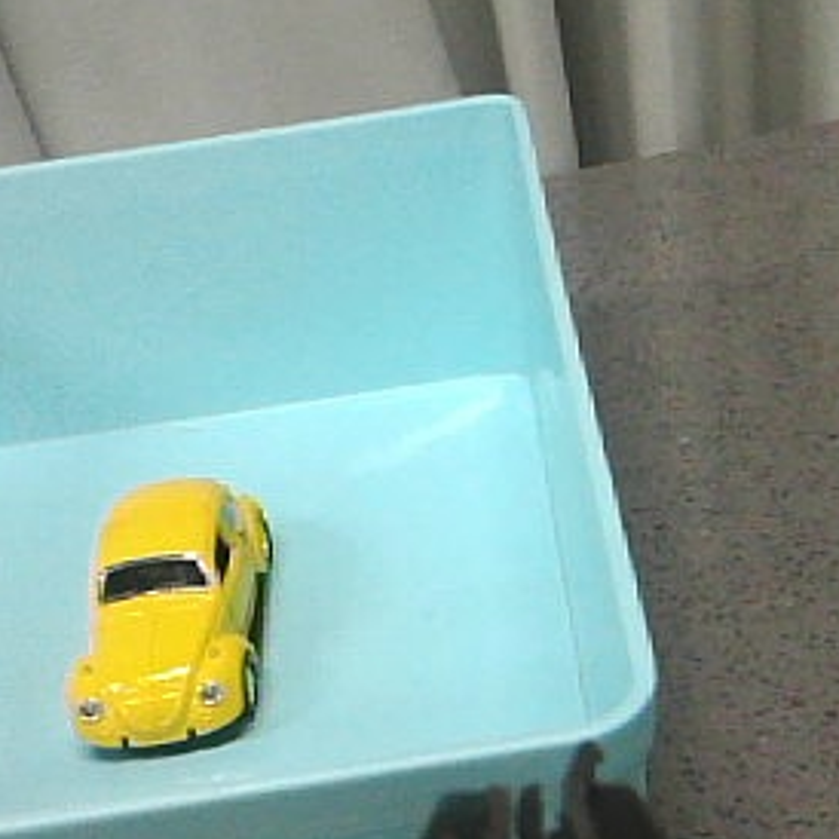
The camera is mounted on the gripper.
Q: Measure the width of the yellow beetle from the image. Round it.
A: 2 in
